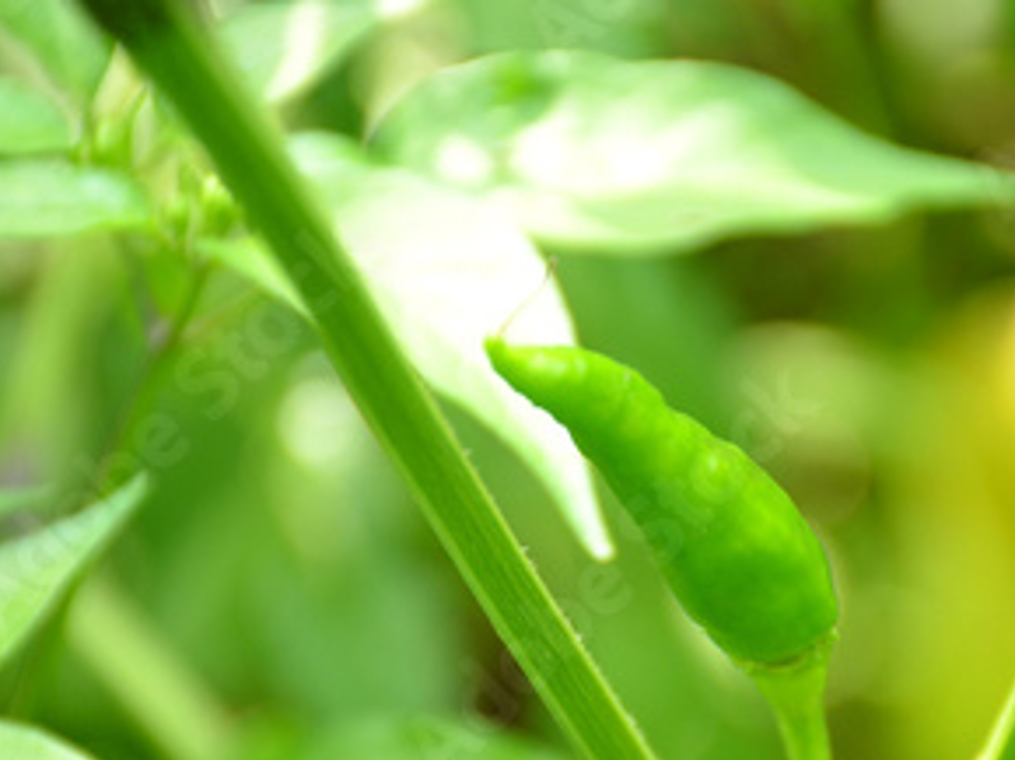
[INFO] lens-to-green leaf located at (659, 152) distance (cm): 23
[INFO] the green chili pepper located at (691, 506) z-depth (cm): 16
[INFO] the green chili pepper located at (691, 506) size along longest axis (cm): 3
